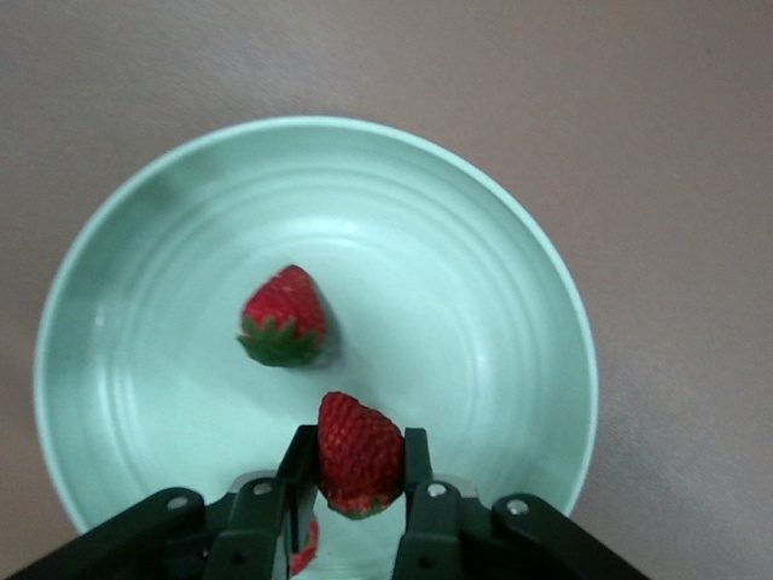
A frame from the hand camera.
How wide does the strawberry at (x=359, y=454) measure? In inches, please. Number only.
Answer: 1.0
